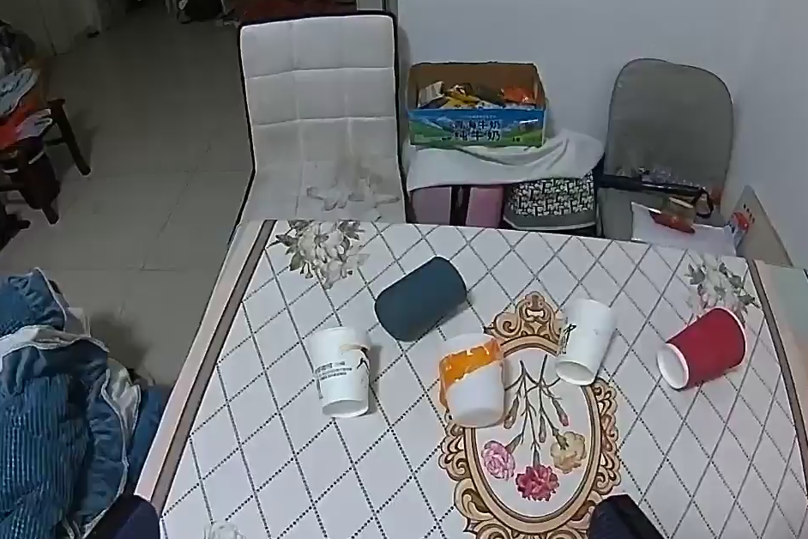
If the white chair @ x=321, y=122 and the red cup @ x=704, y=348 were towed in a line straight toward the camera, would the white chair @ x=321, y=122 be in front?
no
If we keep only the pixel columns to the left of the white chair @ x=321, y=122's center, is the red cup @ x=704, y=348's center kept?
no
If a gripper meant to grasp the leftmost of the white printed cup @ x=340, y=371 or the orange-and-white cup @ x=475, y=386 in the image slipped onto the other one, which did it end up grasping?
the orange-and-white cup
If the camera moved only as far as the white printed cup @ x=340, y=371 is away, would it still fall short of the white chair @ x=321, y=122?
yes
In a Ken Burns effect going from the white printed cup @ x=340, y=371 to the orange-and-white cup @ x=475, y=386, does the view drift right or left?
right
